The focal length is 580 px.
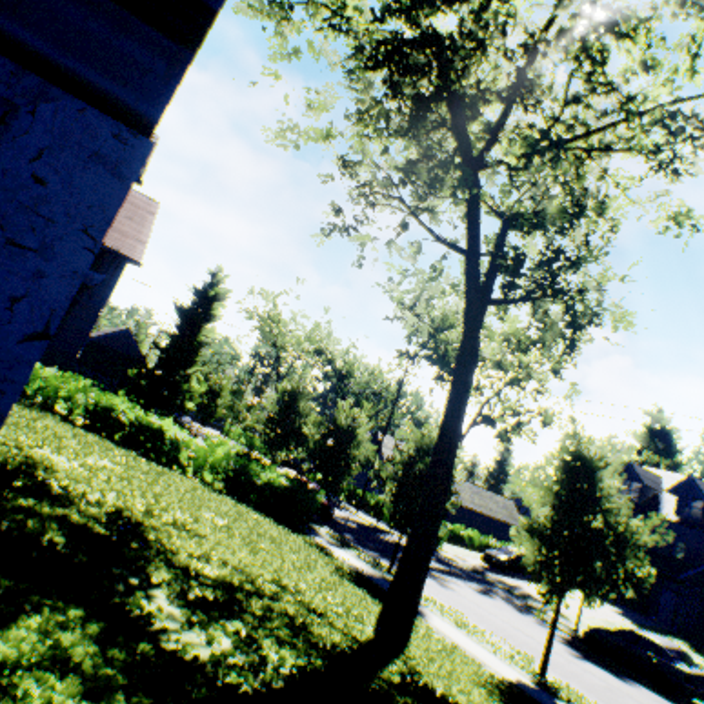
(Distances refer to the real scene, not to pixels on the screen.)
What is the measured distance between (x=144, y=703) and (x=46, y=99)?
5422mm

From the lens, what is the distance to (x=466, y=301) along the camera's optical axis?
15417mm

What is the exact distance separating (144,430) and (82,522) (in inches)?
608

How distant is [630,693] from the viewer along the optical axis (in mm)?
20722

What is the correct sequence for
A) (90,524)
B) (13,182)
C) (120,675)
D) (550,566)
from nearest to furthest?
(13,182)
(120,675)
(90,524)
(550,566)

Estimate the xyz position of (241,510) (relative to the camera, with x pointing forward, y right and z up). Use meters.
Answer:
(22.60, -4.09, -5.69)

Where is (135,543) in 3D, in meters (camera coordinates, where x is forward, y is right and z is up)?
(9.73, -3.41, -2.93)

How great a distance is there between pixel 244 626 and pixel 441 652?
27.8 ft

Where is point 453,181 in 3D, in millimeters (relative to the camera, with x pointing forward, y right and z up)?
(21331, 3875, 6554)

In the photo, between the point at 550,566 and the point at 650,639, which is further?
the point at 650,639

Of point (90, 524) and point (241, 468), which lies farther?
point (241, 468)

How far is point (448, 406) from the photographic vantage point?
15229 millimetres

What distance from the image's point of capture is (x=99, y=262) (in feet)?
87.0

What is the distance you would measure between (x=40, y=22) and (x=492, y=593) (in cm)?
3427

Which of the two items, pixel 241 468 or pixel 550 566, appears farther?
pixel 241 468

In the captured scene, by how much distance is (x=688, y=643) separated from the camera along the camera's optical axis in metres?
36.9

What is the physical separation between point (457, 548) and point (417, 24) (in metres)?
45.0

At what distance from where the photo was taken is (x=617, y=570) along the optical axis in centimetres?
1783

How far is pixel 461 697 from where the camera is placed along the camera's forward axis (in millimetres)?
11206

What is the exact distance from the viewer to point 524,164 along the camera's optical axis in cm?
1269

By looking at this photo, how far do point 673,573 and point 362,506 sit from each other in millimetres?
23300

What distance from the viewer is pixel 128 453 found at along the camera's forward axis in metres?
21.9

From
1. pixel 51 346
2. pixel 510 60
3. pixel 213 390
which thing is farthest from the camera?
pixel 213 390
